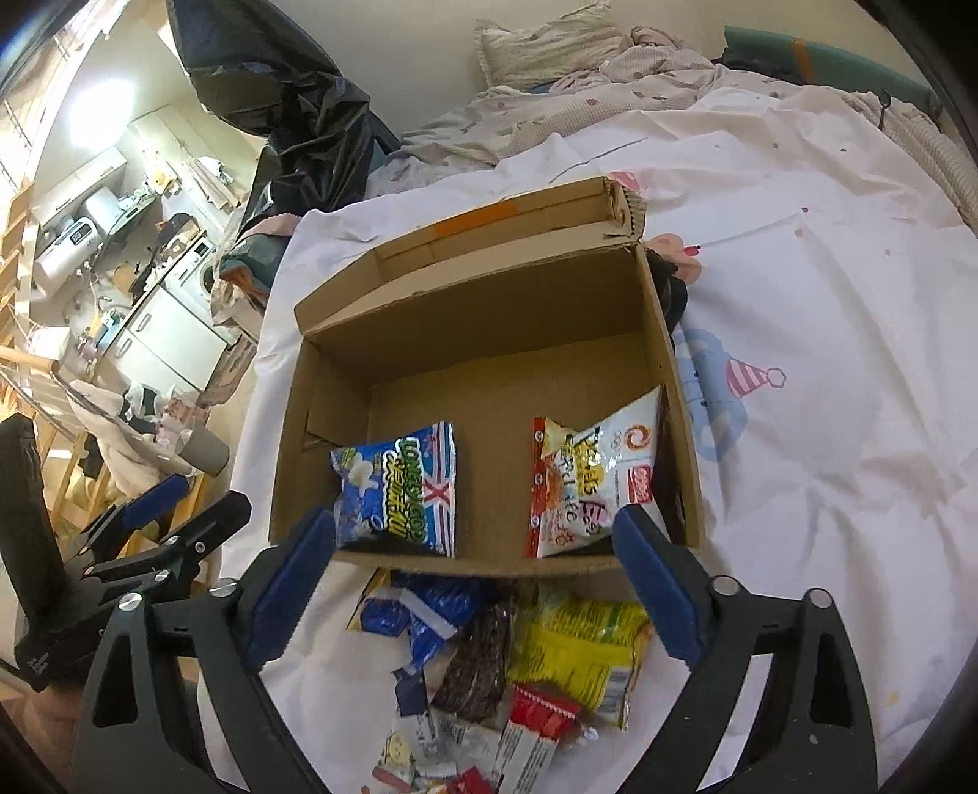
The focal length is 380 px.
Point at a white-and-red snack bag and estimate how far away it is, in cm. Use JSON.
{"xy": [593, 470], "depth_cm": 21.1}
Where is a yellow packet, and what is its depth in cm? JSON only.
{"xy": [581, 647], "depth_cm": 16.7}
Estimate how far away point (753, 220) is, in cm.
28.9
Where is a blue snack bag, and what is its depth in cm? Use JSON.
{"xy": [403, 482], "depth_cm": 28.1}
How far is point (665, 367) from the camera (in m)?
0.187
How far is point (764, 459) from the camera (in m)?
0.199
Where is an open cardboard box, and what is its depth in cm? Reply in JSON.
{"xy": [489, 305], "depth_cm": 26.6}
